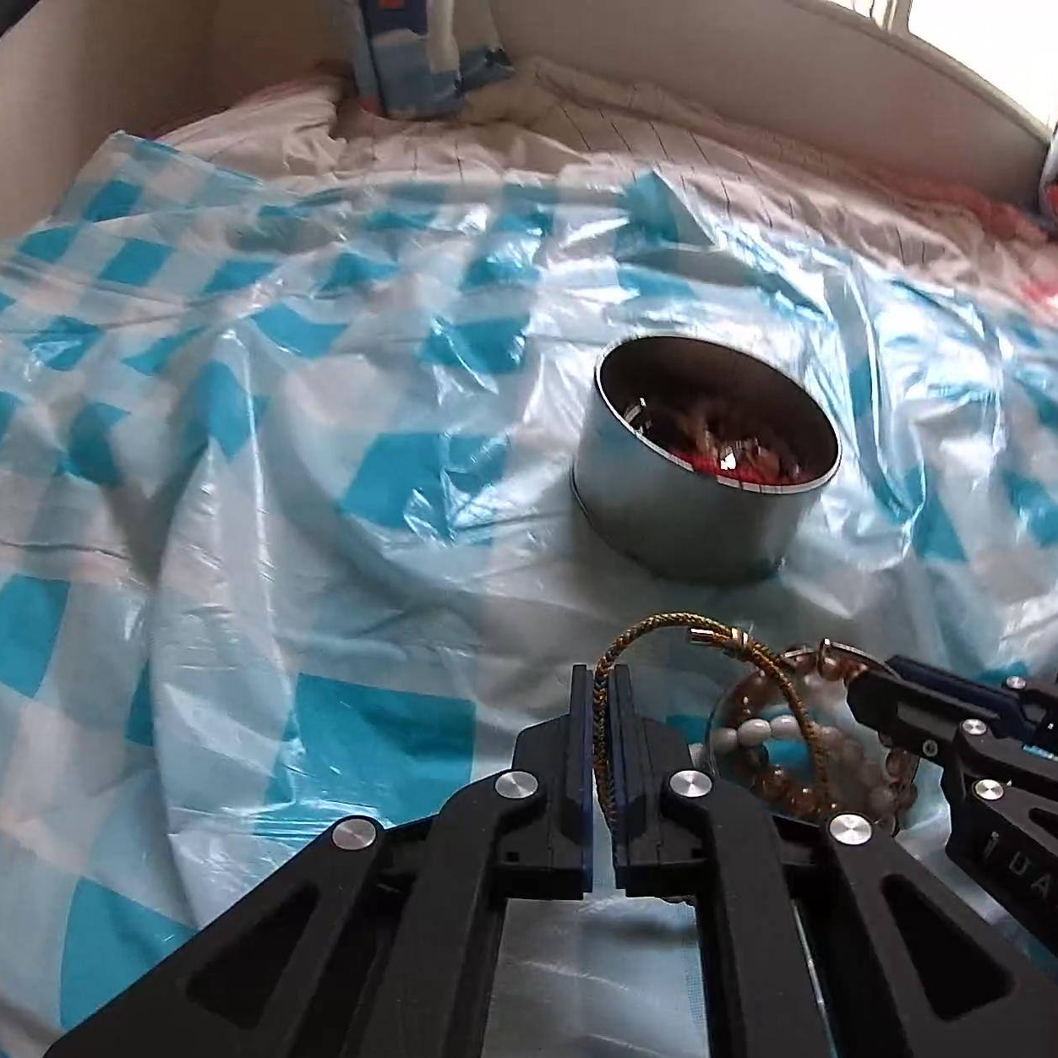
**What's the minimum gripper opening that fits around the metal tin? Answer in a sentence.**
The width of the metal tin is 83 mm.

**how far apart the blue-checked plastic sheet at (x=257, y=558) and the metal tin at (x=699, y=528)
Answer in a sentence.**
The 3D distance between the blue-checked plastic sheet at (x=257, y=558) and the metal tin at (x=699, y=528) comes to 144 mm.

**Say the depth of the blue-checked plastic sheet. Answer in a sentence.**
The distance between the lens and the blue-checked plastic sheet is 142 mm.

